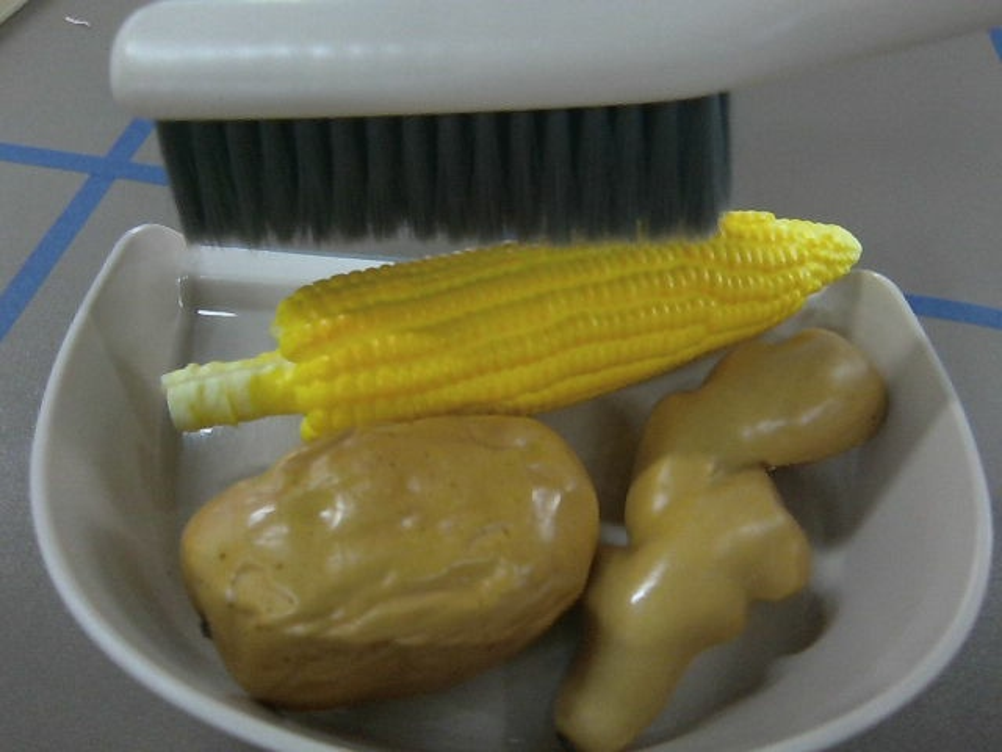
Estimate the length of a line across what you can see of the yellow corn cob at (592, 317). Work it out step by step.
Real size ≈ 18.1 cm
Edge pixels: (163, 383), (834, 281)
Apparent size = sqrt((834 - 163)^2 + (383 - 281)^2) = 679 px
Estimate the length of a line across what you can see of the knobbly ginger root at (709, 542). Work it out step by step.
Real size ≈ 4.7 cm
Edge pixels: (626, 504), (802, 586)
Apparent size = sqrt((802 - 626)^2 + (586 - 504)^2) = 194 px
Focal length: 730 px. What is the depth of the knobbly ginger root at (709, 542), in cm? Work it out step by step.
Distance from the camera = focal length * real size / apparent size = 730 * 4.7 / 194 = 17.7 cm
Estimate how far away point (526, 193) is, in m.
0.136
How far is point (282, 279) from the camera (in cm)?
24.6
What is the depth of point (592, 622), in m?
0.172
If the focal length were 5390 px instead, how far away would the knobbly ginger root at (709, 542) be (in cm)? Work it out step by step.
Distance from the camera = focal length * real size / apparent size = 5390 * 4.7 / 194 = 130.6 cm
